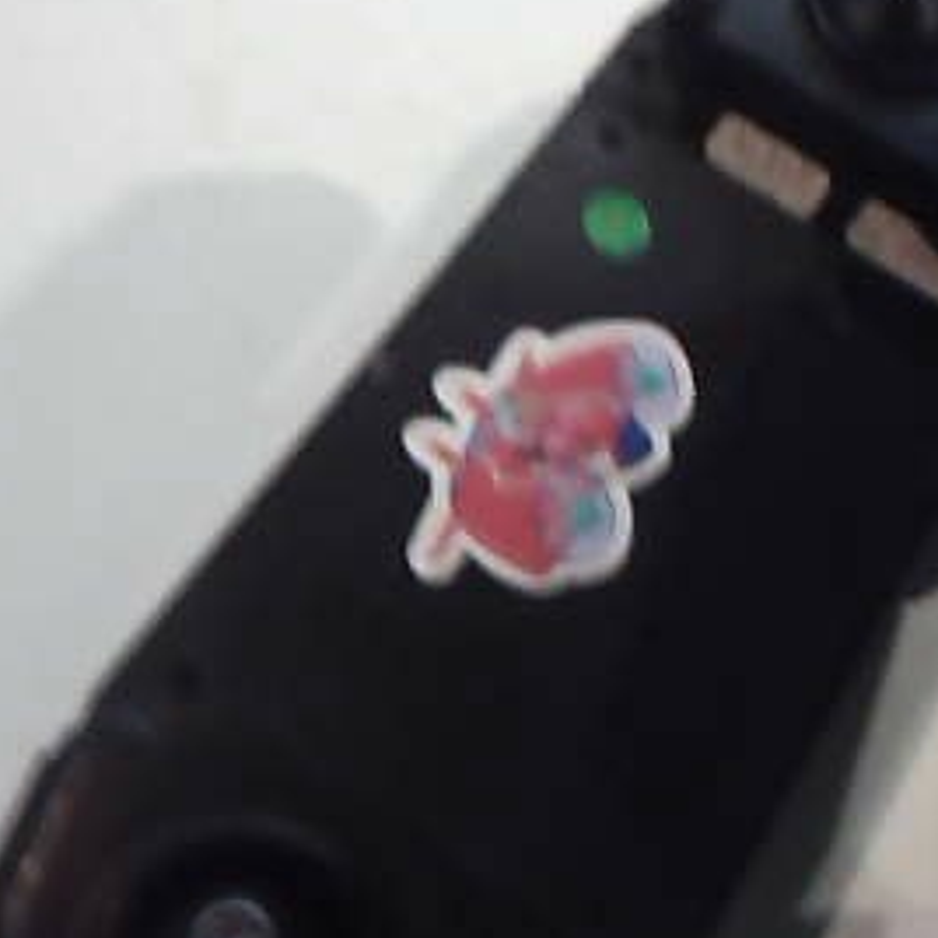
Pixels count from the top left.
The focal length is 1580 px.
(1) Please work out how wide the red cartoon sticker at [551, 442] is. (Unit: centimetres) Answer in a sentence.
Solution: To fit around the red cartoon sticker at [551, 442], the fingers should spread 3.5 centimeters.
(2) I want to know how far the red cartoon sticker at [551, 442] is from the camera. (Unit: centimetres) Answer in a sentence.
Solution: The depth of the red cartoon sticker at [551, 442] is 21.4 centimeters.
